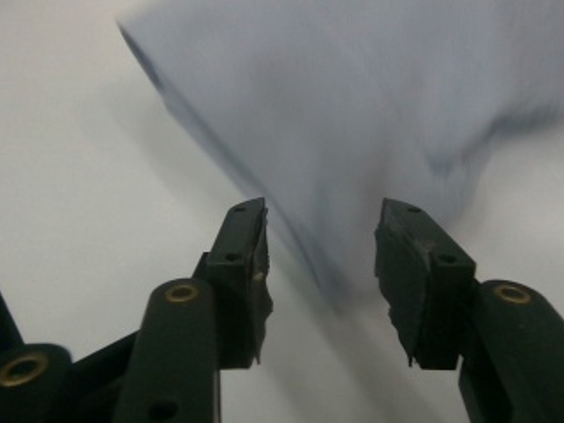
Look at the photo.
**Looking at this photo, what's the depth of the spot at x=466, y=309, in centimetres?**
7 cm

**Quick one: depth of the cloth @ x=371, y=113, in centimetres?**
17 cm

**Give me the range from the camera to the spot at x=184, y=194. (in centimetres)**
17 cm

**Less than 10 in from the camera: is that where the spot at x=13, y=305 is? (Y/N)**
Y

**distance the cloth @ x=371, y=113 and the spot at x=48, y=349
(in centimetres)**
15 cm

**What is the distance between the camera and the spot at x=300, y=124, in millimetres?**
165 mm

